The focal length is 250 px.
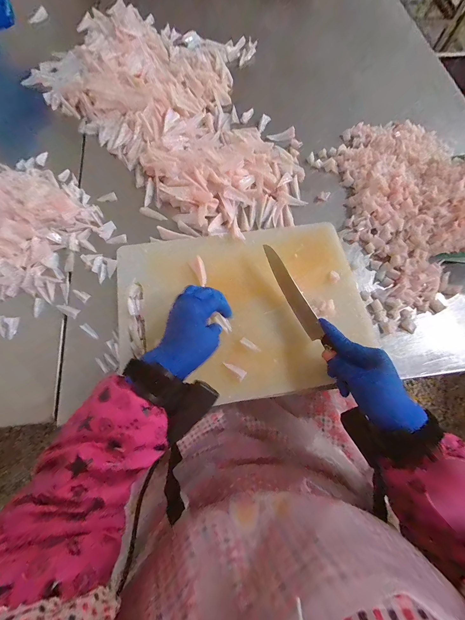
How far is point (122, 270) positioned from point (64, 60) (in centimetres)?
57.1

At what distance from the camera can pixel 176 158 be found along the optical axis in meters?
0.464

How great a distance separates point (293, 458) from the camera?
14.18 inches

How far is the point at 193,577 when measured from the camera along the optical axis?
17.9 cm

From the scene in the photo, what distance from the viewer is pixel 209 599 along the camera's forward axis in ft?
0.541

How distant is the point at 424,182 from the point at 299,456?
536 mm

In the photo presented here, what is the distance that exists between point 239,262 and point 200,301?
12.2cm

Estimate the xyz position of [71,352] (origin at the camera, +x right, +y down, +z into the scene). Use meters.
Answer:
(-0.237, 0.063, 0.376)

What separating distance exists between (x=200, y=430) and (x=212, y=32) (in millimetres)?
1256

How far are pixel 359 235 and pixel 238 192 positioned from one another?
233 millimetres

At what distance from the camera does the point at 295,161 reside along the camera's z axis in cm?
51.3

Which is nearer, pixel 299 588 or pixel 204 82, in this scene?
pixel 299 588

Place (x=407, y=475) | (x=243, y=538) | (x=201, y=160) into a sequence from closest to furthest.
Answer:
(x=243, y=538)
(x=407, y=475)
(x=201, y=160)

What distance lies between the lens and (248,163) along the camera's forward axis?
48.3 centimetres

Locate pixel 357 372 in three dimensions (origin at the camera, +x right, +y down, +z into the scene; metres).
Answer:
(0.154, 0.077, 0.312)

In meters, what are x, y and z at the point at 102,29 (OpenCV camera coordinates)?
(-0.308, -0.666, 0.602)

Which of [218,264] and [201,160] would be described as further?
[201,160]

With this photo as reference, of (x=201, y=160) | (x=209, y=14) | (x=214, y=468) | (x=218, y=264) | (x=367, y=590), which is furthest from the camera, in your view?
(x=209, y=14)

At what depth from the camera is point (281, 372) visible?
0.372 m

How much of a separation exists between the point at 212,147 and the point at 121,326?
15.10 inches

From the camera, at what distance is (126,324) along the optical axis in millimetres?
382

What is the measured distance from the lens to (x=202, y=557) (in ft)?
0.627

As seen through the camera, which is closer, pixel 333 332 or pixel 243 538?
pixel 243 538
